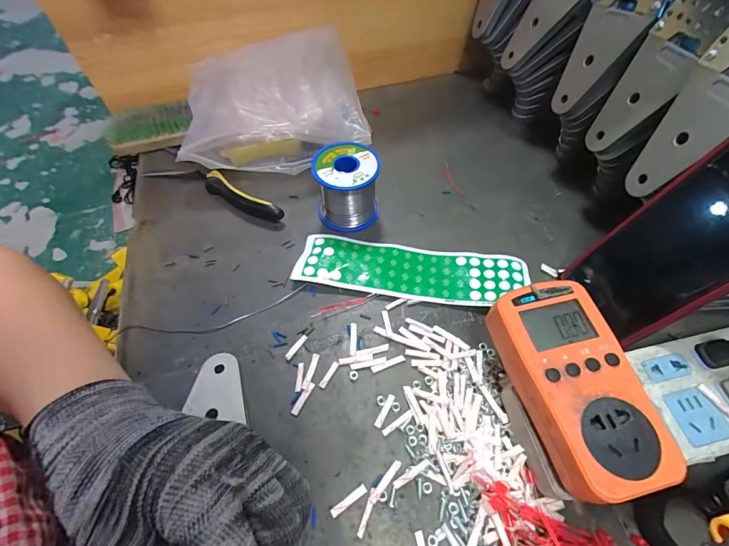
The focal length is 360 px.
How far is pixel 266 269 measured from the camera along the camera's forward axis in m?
0.357

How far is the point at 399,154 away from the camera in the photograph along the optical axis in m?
0.449

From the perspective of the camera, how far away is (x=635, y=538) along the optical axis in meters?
0.235

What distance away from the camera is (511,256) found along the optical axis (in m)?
0.353

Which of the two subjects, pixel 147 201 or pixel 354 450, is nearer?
pixel 354 450

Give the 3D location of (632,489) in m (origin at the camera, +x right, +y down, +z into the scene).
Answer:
(0.142, 0.115, 0.190)

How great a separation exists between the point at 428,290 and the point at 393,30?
0.391 meters

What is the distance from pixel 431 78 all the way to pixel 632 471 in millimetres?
542

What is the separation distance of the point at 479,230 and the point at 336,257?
15.3 centimetres

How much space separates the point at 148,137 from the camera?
0.449 m

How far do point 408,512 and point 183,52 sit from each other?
1.757 feet

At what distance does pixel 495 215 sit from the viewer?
15.48 inches

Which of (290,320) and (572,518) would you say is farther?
(290,320)

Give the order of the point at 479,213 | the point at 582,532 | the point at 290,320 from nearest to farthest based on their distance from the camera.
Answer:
the point at 582,532, the point at 290,320, the point at 479,213

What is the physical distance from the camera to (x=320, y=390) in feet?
0.946

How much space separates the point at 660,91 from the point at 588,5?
0.449 feet

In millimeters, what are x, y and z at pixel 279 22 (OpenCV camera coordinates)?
(-106, -313, 447)

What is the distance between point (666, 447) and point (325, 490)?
21.0cm

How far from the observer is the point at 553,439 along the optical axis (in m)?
0.214

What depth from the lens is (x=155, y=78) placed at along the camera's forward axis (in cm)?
45.5

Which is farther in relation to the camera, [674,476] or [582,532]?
[582,532]

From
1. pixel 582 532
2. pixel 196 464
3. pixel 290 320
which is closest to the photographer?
pixel 196 464

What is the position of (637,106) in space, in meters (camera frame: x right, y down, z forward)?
(0.242, -0.147, 0.316)
